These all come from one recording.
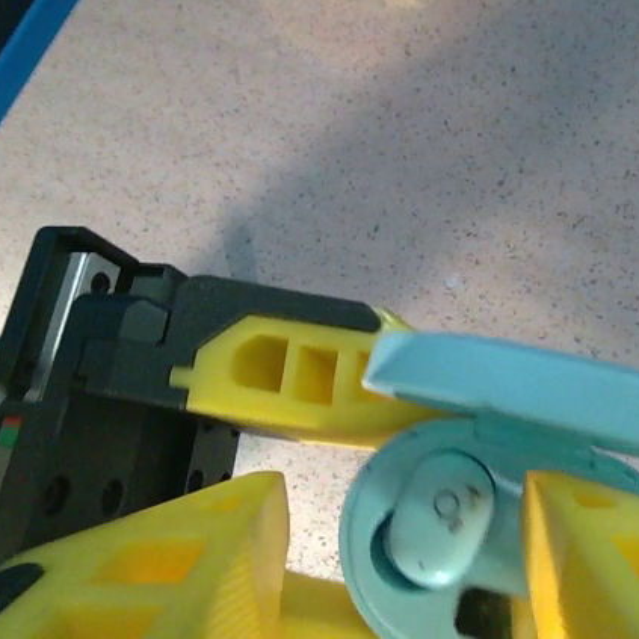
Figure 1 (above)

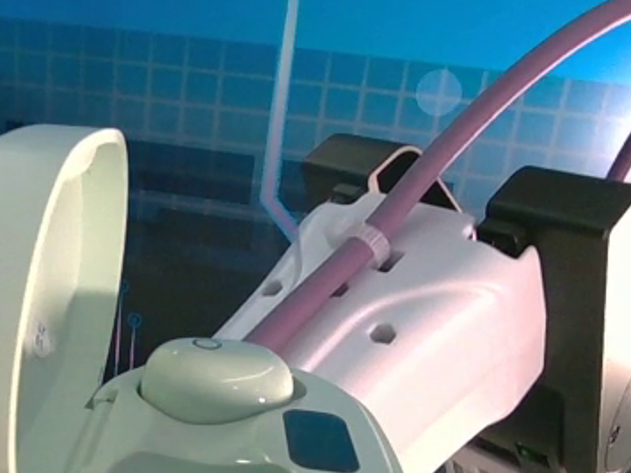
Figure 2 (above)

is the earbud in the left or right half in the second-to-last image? right
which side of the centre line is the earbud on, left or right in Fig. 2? left
